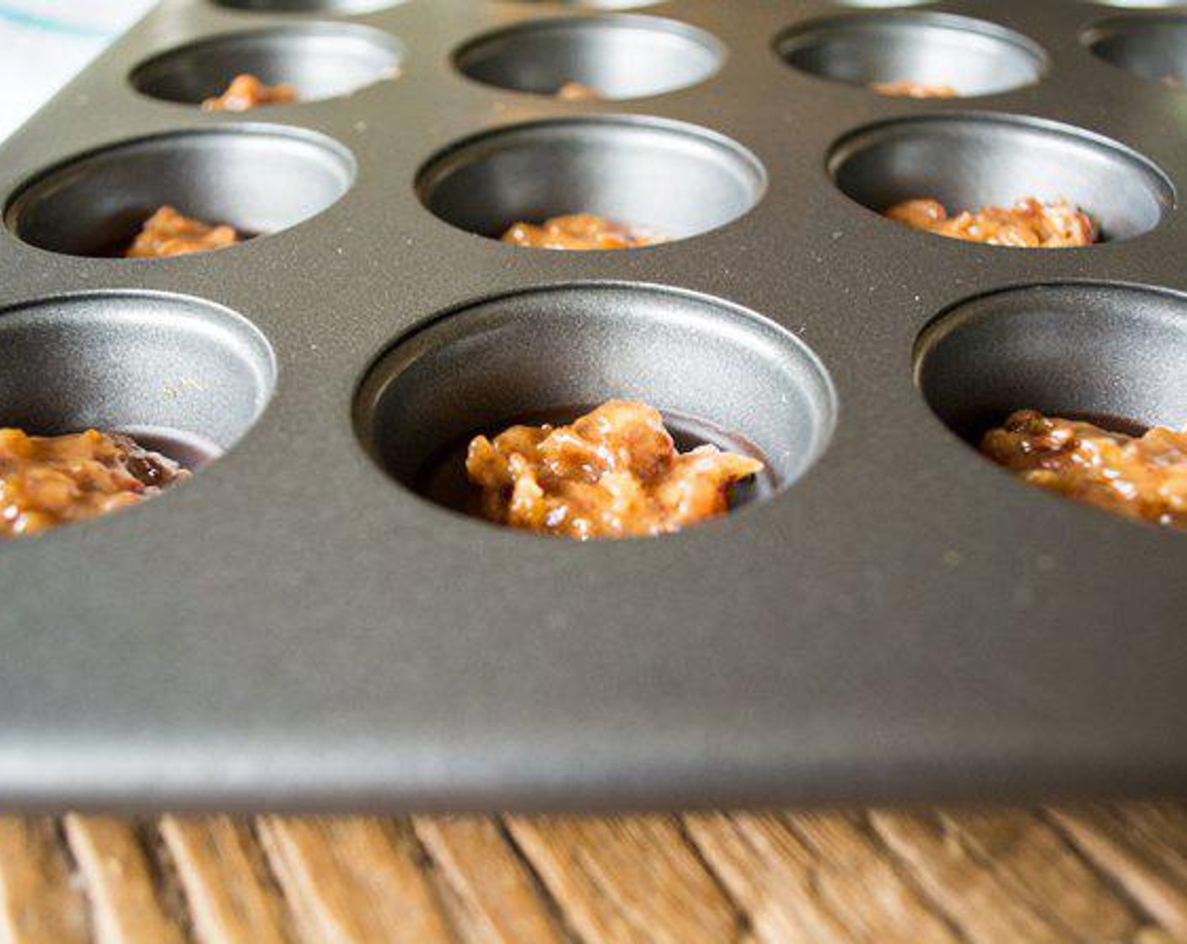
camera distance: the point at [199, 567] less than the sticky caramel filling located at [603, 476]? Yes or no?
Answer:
Yes
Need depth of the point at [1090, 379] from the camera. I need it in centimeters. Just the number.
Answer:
22.2
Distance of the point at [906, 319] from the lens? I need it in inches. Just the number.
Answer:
8.2
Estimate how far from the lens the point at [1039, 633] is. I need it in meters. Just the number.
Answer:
0.167
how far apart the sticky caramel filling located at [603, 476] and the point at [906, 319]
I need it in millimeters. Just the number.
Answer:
37
